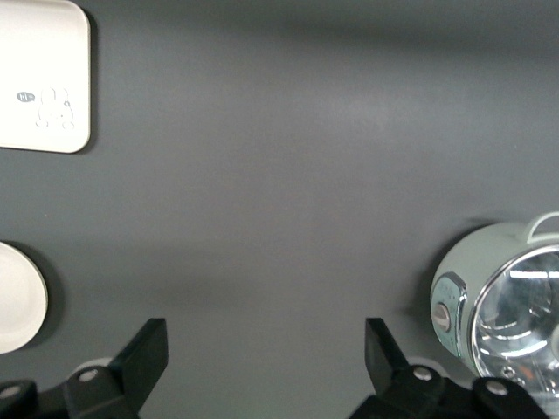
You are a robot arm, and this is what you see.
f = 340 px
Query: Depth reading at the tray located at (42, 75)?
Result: 52.0 centimeters
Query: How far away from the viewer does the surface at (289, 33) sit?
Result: 51.7 centimeters
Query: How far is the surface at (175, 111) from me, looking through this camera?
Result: 53.3 centimeters
